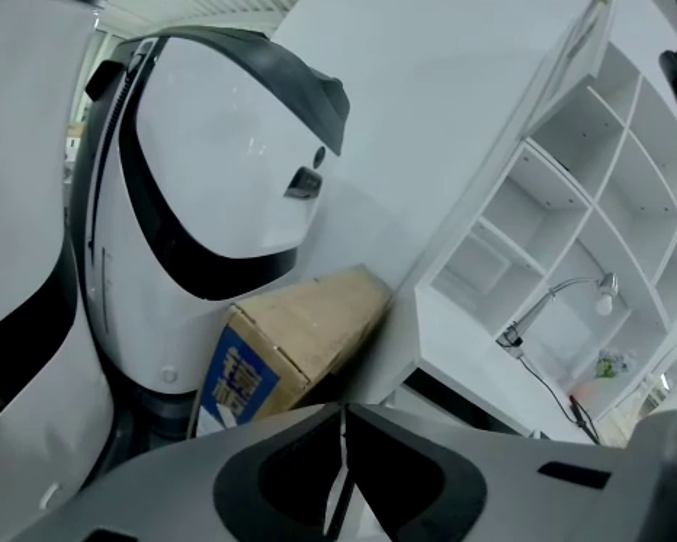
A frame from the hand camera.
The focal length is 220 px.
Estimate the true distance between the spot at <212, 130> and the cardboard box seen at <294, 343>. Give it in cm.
About 34.4 cm.

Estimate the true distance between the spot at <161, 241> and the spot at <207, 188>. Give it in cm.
About 12.1 cm.

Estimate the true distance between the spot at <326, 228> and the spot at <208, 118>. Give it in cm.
About 64.4 cm.

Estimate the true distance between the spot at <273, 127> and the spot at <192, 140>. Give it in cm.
About 13.1 cm.

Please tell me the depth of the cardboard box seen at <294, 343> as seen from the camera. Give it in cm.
Roughly 28.1 cm.

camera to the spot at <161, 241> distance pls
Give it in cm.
31.8 cm, roughly.

